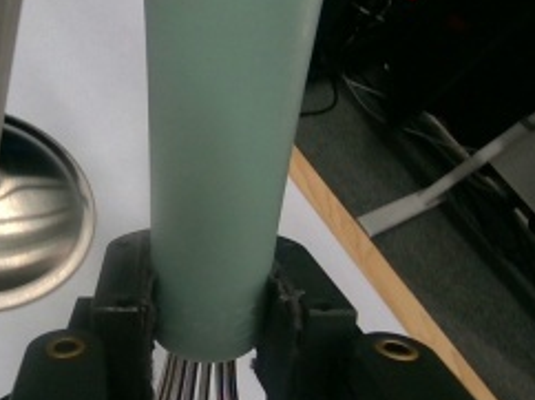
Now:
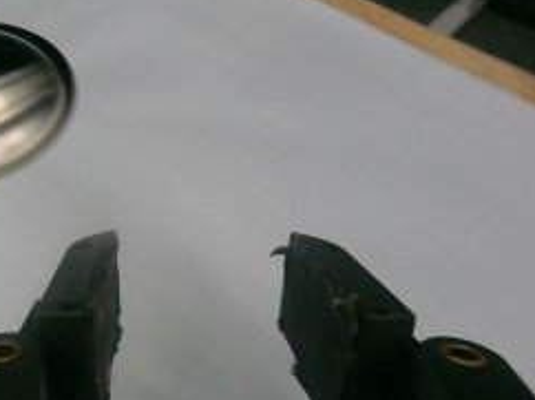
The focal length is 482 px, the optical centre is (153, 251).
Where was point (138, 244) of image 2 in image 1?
out of view
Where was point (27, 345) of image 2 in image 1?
on the gripper
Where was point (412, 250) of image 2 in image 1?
out of view
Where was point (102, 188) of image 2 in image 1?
hidden
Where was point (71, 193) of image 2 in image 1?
hidden
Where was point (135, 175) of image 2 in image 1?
hidden
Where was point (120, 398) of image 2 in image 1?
out of view
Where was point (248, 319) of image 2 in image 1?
out of view
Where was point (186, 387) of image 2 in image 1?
out of view
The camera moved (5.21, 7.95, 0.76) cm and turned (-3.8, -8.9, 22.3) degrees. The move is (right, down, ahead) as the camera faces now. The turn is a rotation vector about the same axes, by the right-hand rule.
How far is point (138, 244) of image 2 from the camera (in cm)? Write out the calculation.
In image 1: out of view, so can't triangulate
Depth by eye: about 24.7 cm
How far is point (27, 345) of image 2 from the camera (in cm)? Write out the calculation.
In image 1: it moves with the camera, so can't triangulate
Depth by eye: about 7.1 cm
